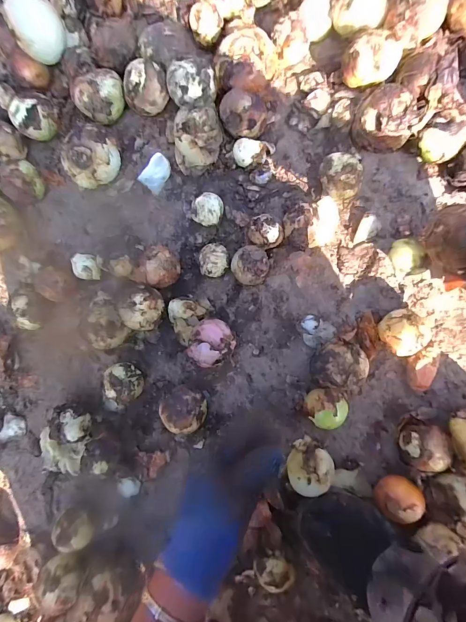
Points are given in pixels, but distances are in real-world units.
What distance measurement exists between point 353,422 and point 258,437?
0.617ft

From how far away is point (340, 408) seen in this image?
0.41 m

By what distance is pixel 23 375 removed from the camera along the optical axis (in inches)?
19.35

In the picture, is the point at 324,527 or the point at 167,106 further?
the point at 167,106

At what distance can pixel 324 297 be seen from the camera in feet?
1.53

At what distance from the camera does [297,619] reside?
17.12 inches

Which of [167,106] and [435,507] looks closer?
[435,507]

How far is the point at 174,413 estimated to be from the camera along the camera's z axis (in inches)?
17.09

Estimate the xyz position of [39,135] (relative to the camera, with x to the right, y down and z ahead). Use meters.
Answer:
(-0.297, -0.268, 0.486)

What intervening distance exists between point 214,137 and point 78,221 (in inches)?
9.96

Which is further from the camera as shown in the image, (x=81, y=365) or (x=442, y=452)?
(x=81, y=365)

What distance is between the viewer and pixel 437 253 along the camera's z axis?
1.246 feet

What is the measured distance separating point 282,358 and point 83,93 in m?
0.47

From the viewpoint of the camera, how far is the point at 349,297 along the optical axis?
46.0 centimetres

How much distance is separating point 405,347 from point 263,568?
33.4 centimetres

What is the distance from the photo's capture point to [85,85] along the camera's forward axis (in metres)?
0.45

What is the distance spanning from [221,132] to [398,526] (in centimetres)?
58.1

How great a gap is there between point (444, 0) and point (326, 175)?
263 mm

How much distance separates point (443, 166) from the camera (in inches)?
17.39

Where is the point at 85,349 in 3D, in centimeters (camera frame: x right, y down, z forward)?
(-23.3, 6.0, 50.1)

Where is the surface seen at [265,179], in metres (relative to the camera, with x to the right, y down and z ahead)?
(0.049, -0.198, 0.479)
